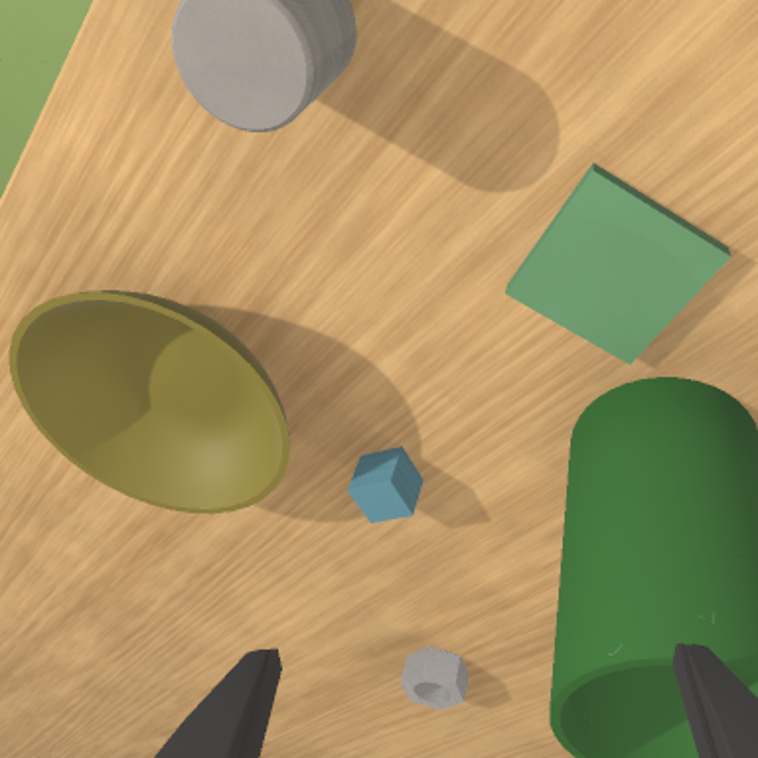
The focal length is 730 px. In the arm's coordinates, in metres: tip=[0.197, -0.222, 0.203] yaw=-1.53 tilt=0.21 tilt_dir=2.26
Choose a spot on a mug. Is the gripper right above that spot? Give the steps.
Mug: at (670, 573)
Spot straight below the gripper: (545, 247)
Error right in the picture: about 0.043 m
Error up in the picture: about -0.053 m
Picture right, in the arm's axes = (cos(yaw), sin(yaw)) = (cos(-1.53), sin(-1.53)) = (0.041, -0.999)
Picture up, in the arm's axes = (-sin(yaw), cos(yaw)) = (0.999, 0.041)
Move = error right * picture right + error up * picture up = 0.043 * (0.041, -0.999) + (-0.053) * (0.999, 0.041) = (-0.051, -0.045) m
New position = tip + move = (0.197, -0.222) + (-0.051, -0.045) = (0.146, -0.267) m
Distance to move = sqrt((-0.051)^2 + (-0.045)^2) = 0.068 m
Lined up (within 0.02 m)? 0.068 >= 0.02, so no
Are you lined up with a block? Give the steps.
Block: at (385, 484)
Spot straight below the gripper: (545, 247)
Error right in the picture: about -0.059 m
Error up in the picture: about -0.104 m
Picture right, in the arm's axes = (cos(yaw), sin(yaw)) = (cos(-1.53), sin(-1.53)) = (0.041, -0.999)
Picture up, in the arm's axes = (-sin(yaw), cos(yaw)) = (0.999, 0.041)
Move = error right * picture right + error up * picture up = -0.059 * (0.041, -0.999) + (-0.104) * (0.999, 0.041) = (-0.106, 0.055) m
New position = tip + move = (0.197, -0.222) + (-0.106, 0.055) = (0.091, -0.167) m
Distance to move = sqrt((-0.106)^2 + 0.055^2) = 0.119 m
Lined up (within 0.02 m)? 0.119 >= 0.02, so no
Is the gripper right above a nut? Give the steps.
Nut: at (439, 672)
Spot straight below the gripper: (545, 247)
Error right in the picture: about -0.044 m
Error up in the picture: about -0.256 m
Picture right, in the arm's axes = (cos(yaw), sin(yaw)) = (cos(-1.53), sin(-1.53)) = (0.041, -0.999)
Picture up, in the arm's axes = (-sin(yaw), cos(yaw)) = (0.999, 0.041)
Move = error right * picture right + error up * picture up = -0.044 * (0.041, -0.999) + (-0.256) * (0.999, 0.041) = (-0.258, 0.033) m
New position = tip + move = (0.197, -0.222) + (-0.258, 0.033) = (-0.061, -0.189) m
Distance to move = sqrt((-0.258)^2 + 0.033^2) = 0.260 m
Lined up (within 0.02 m)? 0.260 >= 0.02, so no
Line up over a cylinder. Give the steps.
Cylinder: at (261, 56)
Spot straight below the gripper: (545, 247)
Error right in the picture: about -0.070 m
Error up in the picture: about 0.066 m
Picture right, in the arm's axes = (cos(yaw), sin(yaw)) = (cos(-1.53), sin(-1.53)) = (0.041, -0.999)
Picture up, in the arm's axes = (-sin(yaw), cos(yaw)) = (0.999, 0.041)
Move = error right * picture right + error up * picture up = -0.070 * (0.041, -0.999) + 0.066 * (0.999, 0.041) = (0.063, 0.073) m
New position = tip + move = (0.197, -0.222) + (0.063, 0.073) = (0.260, -0.149) m
Distance to move = sqrt(0.063^2 + 0.073^2) = 0.096 m
Lined up before the move (within 0.02 m)? 0.096 >= 0.02, so no
